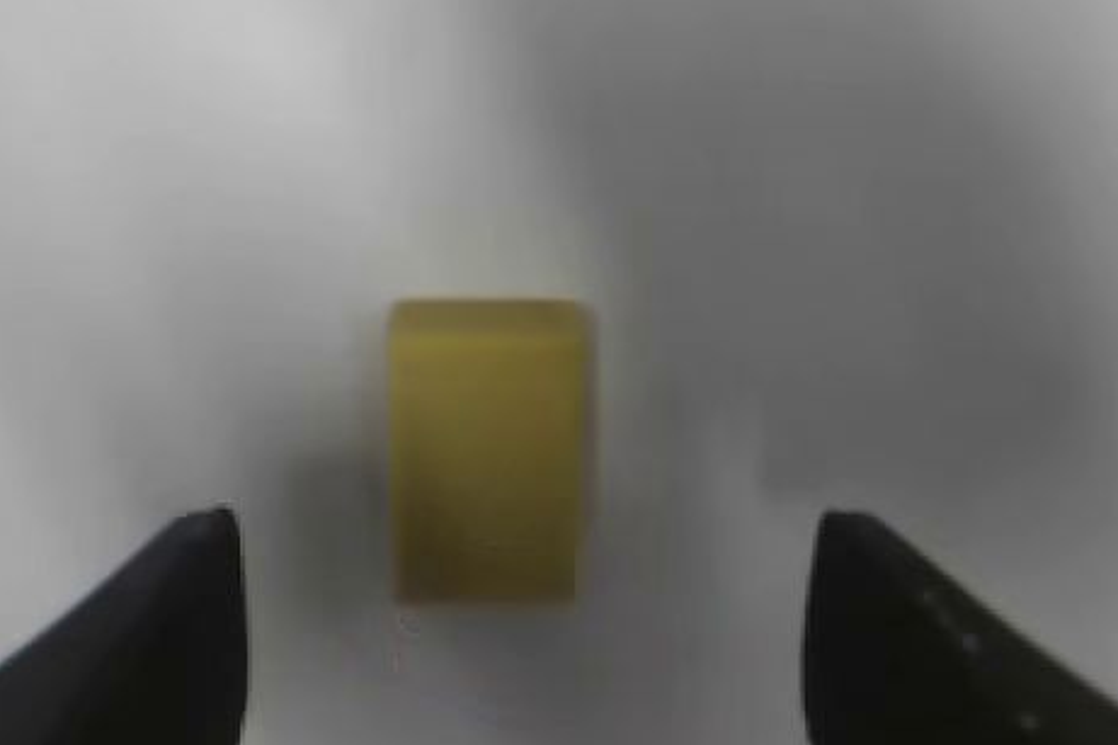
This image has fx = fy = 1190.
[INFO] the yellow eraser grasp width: 2.2cm
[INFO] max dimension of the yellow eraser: 3.4cm
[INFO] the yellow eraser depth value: 12.9cm
